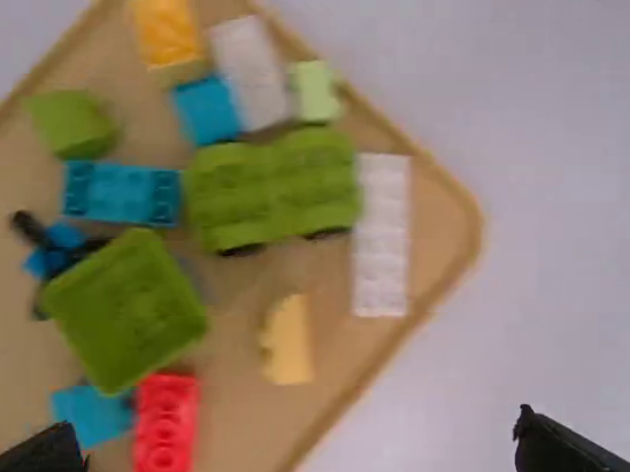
To fix the centring error on the green box-like block at column 127, row 310, should the camera be rotated right or left? Answer in JSON. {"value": "left"}
Which way should the camera pan to bring the red brick at column 164, row 428 to the middle of the frame: left or right? Answer in JSON. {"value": "left"}
If this photo were flipped left-to-right, would the small yellow curved block at column 289, row 341 be to the right or left of the red brick at column 164, row 428? Answer in JSON. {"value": "left"}
